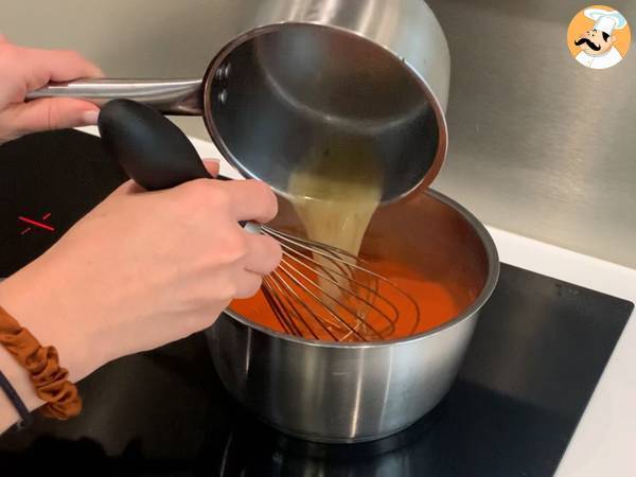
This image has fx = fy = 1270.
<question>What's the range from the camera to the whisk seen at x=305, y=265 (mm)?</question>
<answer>844 millimetres</answer>
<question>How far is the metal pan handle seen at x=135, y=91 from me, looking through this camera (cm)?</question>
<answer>77.2 centimetres</answer>
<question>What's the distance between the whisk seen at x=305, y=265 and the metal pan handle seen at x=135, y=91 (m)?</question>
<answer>0.165 metres</answer>
